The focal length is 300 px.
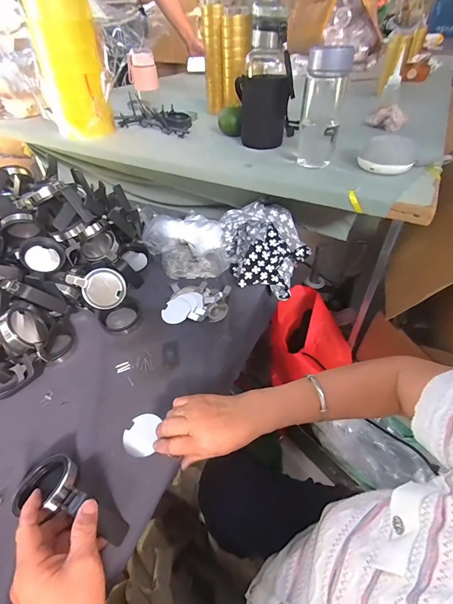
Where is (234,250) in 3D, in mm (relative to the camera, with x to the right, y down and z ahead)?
(18, -114, 675)

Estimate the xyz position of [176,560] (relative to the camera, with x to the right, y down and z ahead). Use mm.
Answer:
(-95, 495, 583)

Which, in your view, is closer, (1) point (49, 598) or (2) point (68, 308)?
(1) point (49, 598)

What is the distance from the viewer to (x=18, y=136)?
34.99 inches

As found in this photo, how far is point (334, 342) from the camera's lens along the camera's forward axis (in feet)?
2.722

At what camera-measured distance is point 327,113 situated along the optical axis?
1.752 feet

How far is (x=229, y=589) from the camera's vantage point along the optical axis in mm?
550

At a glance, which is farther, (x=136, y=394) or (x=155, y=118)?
(x=155, y=118)

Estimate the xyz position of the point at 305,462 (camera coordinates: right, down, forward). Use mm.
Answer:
(215, 439, 835)

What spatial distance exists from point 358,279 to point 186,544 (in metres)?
0.797

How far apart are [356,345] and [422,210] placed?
517 millimetres

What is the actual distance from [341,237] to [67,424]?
695 mm

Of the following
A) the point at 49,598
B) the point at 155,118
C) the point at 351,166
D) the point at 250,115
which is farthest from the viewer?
the point at 155,118

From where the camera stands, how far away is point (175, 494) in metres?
0.640

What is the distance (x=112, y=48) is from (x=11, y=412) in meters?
0.761

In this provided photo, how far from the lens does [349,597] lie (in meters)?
0.236

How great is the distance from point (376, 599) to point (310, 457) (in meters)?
0.665

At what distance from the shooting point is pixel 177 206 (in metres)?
0.940

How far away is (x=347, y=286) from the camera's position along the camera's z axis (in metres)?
0.967

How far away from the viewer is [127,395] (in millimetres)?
458

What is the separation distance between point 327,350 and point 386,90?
0.714 meters

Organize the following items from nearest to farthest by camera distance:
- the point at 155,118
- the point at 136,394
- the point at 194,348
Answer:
1. the point at 136,394
2. the point at 194,348
3. the point at 155,118

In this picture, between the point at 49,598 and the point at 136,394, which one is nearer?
the point at 49,598
